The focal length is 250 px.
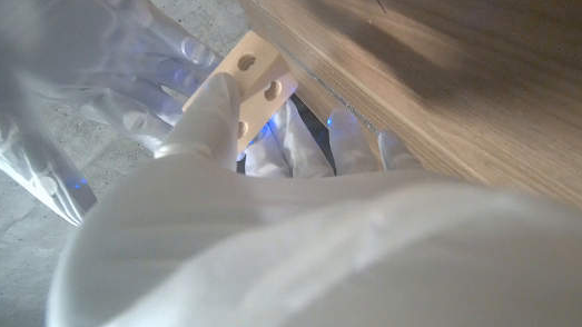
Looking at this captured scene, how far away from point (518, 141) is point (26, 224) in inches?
45.57

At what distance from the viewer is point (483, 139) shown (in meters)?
0.162

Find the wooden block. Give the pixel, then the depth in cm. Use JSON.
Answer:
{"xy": [252, 78], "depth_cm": 13.9}

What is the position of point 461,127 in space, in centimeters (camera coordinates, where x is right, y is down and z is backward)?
(12.8, -2.5, -17.5)

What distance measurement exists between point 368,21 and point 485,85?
0.104m

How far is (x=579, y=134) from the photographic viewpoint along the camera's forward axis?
0.338 feet

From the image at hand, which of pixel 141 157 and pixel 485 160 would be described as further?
pixel 141 157

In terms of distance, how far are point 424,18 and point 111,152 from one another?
88.9 centimetres

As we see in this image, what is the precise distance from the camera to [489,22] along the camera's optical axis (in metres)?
0.110

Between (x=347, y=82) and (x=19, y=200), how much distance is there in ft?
3.147

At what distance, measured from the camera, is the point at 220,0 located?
0.671m

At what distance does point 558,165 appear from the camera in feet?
0.401

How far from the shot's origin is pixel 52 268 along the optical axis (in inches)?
37.68

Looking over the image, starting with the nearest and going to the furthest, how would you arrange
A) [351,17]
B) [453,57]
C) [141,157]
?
1. [453,57]
2. [351,17]
3. [141,157]

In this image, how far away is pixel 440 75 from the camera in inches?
6.35

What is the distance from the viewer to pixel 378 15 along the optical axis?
181 mm

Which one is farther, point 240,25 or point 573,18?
point 240,25

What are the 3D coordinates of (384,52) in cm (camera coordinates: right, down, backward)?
(8.0, -8.7, -20.5)
